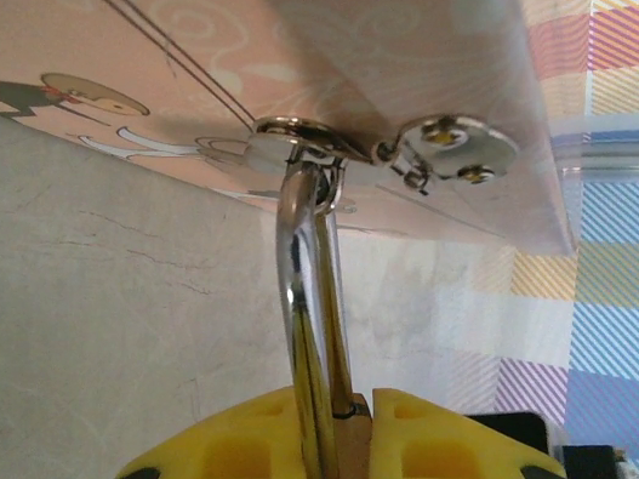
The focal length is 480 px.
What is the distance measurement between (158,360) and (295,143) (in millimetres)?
78

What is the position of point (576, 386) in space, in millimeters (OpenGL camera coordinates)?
(320, -183, -580)

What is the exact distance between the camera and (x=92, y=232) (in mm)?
101

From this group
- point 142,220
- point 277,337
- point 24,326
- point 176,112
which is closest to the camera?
point 176,112

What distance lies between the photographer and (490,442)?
0.225 ft

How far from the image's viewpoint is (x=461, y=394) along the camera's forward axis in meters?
0.404

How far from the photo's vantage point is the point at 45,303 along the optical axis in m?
0.093

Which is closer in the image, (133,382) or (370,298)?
(133,382)

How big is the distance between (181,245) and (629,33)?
536mm

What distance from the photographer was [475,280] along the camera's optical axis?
42.3 centimetres

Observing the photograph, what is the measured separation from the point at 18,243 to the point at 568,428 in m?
0.641

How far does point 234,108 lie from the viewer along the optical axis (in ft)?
0.211

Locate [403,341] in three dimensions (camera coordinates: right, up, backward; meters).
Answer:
(0.048, -0.058, -0.269)

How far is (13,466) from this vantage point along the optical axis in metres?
0.091

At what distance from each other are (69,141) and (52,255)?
23 millimetres

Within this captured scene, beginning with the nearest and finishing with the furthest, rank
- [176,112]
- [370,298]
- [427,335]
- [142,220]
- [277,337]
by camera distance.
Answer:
[176,112] < [142,220] < [277,337] < [370,298] < [427,335]

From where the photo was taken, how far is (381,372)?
0.802 feet

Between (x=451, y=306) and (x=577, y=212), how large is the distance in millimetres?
410

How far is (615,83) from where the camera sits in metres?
0.535

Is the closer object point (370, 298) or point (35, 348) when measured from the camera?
point (35, 348)

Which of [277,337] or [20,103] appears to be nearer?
[20,103]

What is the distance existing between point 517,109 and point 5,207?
8.6 centimetres

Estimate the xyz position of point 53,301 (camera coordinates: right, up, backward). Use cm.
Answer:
(-5.2, -1.2, -9.5)
